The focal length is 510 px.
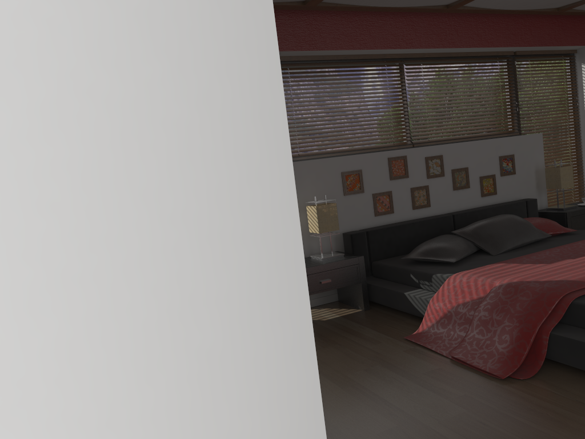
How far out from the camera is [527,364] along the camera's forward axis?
8.26 feet

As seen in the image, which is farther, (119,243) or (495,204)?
(495,204)

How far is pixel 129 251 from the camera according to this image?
406 mm

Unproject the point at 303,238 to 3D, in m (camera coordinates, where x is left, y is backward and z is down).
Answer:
(-0.09, -4.14, 0.15)

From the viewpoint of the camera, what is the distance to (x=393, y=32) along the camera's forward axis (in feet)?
15.0

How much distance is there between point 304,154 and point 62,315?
13.5ft

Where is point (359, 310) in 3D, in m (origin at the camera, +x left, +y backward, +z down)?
(-0.52, -3.93, 0.70)

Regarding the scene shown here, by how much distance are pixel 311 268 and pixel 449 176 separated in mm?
1880

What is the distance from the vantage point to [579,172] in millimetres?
5905

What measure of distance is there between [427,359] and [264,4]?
8.78ft

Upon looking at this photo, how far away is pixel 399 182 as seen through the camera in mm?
4518

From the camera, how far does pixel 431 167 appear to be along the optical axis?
4.66 m

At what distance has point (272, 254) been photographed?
0.46 m

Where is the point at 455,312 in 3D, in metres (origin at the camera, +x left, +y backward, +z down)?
(-0.97, -3.03, 0.56)

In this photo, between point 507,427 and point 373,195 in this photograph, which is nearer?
point 507,427

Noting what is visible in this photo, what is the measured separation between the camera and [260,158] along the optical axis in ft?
1.47

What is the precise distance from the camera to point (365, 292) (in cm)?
388

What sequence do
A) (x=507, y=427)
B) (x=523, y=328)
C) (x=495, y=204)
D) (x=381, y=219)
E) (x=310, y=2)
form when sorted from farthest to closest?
1. (x=495, y=204)
2. (x=381, y=219)
3. (x=310, y=2)
4. (x=523, y=328)
5. (x=507, y=427)

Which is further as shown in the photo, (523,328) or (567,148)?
(567,148)

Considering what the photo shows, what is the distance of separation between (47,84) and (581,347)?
257 centimetres

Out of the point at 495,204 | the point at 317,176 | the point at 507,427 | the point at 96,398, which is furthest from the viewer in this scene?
the point at 495,204

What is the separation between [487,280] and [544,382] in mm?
790

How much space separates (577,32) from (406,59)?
7.20 feet
